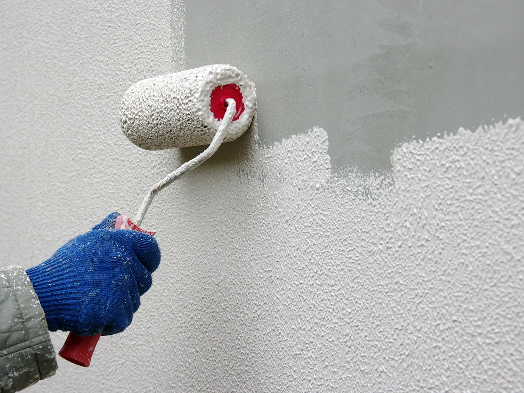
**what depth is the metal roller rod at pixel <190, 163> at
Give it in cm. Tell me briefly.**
It's 69.7cm away.

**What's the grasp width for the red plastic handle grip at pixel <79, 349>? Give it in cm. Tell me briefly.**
About 3.5cm.

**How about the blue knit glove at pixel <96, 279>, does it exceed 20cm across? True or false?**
false

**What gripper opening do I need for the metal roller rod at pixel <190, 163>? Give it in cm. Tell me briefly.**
The metal roller rod at pixel <190, 163>: about 0.9cm.

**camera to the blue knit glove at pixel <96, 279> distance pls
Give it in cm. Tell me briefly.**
Approximately 67.4cm.

